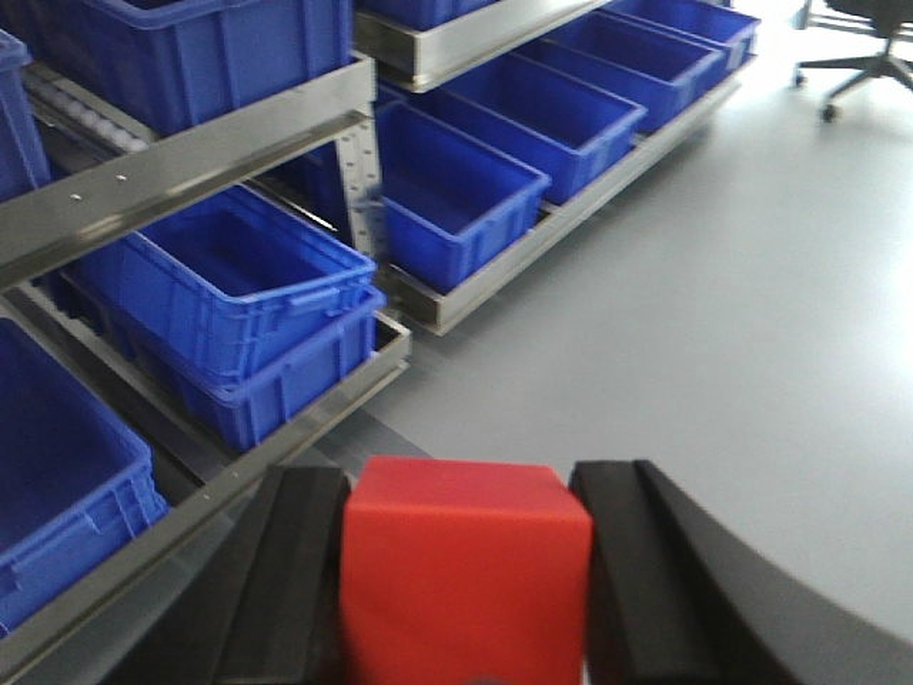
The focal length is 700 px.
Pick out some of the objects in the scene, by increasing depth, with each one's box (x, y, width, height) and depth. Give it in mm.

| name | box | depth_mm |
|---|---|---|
| blue plastic crate | [0, 31, 50, 170] | 765 |
| blue plastic crate | [6, 0, 346, 134] | 850 |
| blue plastic crate | [0, 320, 167, 318] | 1112 |
| blue plastic crate | [73, 280, 312, 172] | 1122 |
| metal shelf rack | [0, 56, 411, 629] | 1179 |
| blue plastic crate | [68, 187, 307, 197] | 1440 |
| metal shelf rack | [384, 74, 355, 261] | 1501 |
| blue plastic crate | [377, 104, 172, 189] | 1765 |
| blue plastic crate | [414, 54, 231, 150] | 2011 |
| blue plastic crate | [516, 40, 174, 93] | 2011 |
| blue plastic crate | [545, 11, 180, 93] | 2066 |

